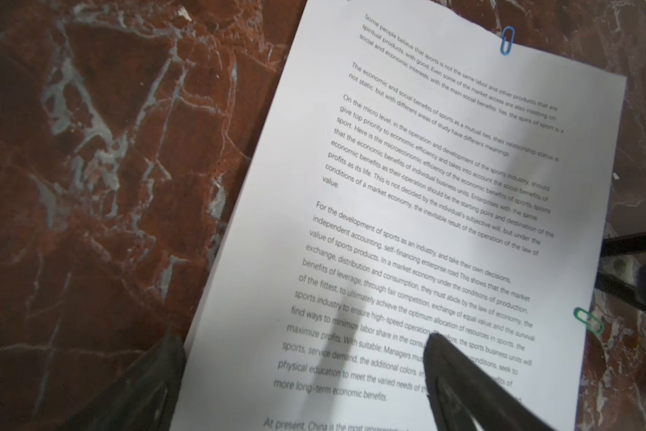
the blue paperclip at x=511, y=28 relative offset (hand frame) = 153 mm right, 113 mm up, 156 mm forward
the green paperclip at x=590, y=321 L/R = right
depth reading for the green paperclip at x=590, y=321 = 168 mm
